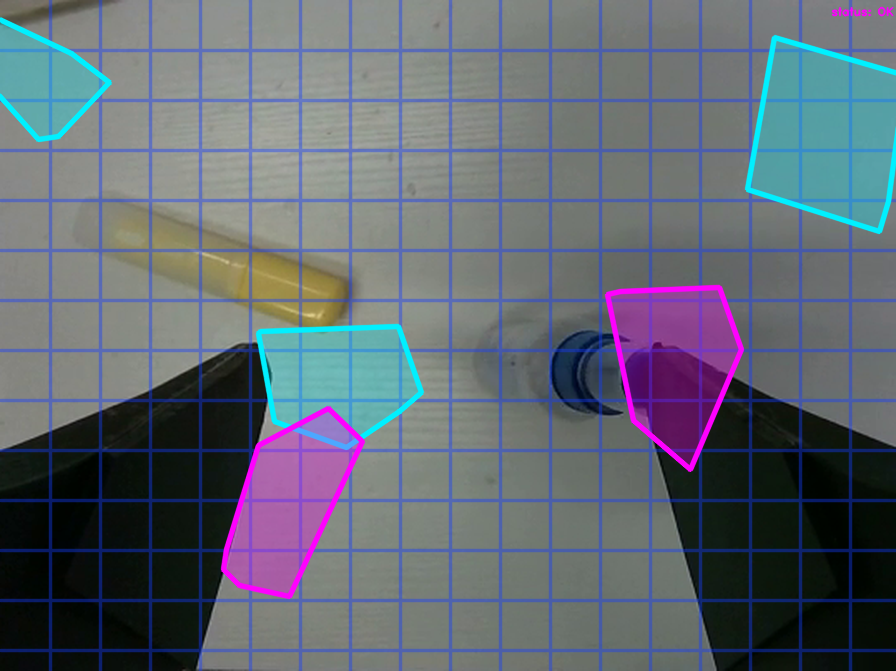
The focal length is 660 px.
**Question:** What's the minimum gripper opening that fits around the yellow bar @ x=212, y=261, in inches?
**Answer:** 1.0 inches

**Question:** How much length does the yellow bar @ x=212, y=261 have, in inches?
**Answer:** 4.9 inches

